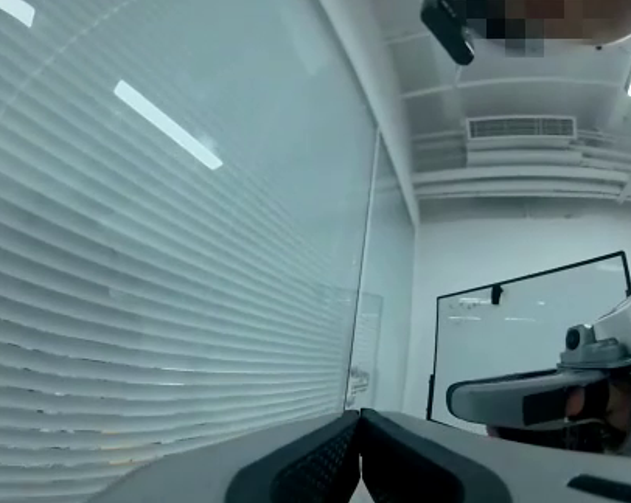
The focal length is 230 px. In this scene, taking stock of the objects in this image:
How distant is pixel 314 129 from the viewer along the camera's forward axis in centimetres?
65.9

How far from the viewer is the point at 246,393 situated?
39.2 centimetres

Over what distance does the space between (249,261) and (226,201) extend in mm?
115

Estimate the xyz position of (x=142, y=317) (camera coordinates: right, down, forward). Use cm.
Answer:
(-22.8, 7.7, 26.7)

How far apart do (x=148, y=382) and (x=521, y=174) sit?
227.9 cm

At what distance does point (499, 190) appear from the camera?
5.193 feet

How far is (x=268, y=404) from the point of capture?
1.414 ft

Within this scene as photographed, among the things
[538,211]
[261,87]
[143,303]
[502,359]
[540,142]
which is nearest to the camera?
[143,303]

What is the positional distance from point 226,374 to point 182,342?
0.105m

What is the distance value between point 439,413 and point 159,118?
180.5 centimetres

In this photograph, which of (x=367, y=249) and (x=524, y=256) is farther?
(x=524, y=256)

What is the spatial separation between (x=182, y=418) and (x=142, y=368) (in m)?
0.106

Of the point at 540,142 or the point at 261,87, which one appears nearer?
the point at 261,87

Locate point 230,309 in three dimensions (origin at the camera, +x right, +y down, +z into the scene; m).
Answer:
(-0.148, 0.097, 0.390)

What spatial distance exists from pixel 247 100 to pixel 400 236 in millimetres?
1246

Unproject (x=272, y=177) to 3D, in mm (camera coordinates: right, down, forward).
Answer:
(-92, -159, 507)

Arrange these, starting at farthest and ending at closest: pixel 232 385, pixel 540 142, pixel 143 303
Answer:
pixel 540 142
pixel 232 385
pixel 143 303

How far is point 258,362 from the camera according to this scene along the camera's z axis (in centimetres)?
43.0

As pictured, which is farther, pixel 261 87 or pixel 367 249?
pixel 367 249

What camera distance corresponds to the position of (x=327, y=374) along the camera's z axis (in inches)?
24.72

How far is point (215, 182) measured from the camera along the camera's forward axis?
0.385 meters

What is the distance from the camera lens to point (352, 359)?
76.3 centimetres

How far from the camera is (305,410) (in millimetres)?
528
